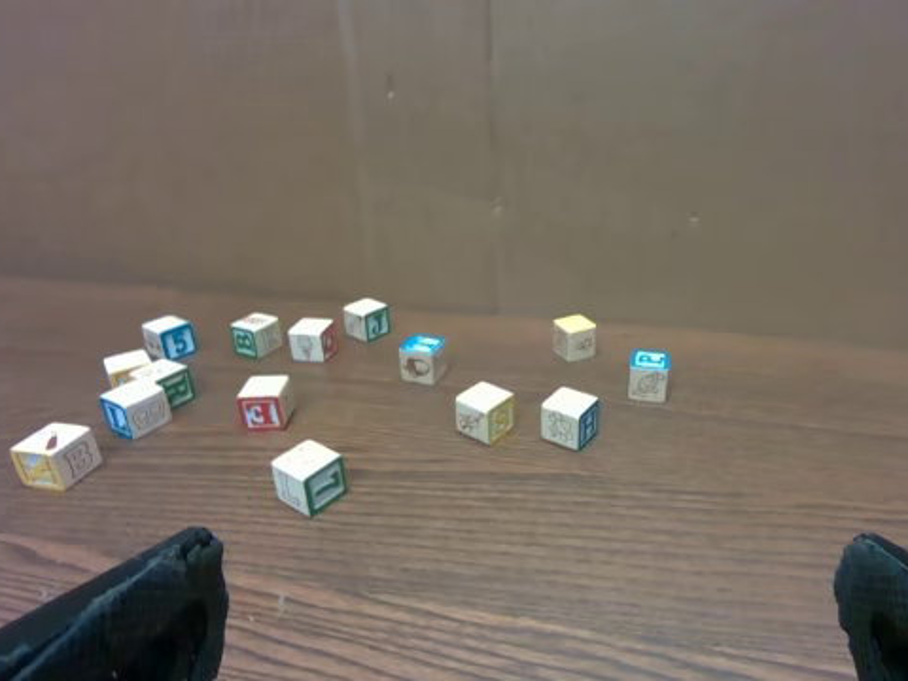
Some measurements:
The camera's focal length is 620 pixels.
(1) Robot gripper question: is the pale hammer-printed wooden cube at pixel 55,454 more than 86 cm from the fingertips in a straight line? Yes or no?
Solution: no
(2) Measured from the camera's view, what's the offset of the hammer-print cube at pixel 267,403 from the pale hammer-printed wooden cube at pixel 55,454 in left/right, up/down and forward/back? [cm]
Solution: right 10.5 cm / up 2.5 cm / forward 6.4 cm
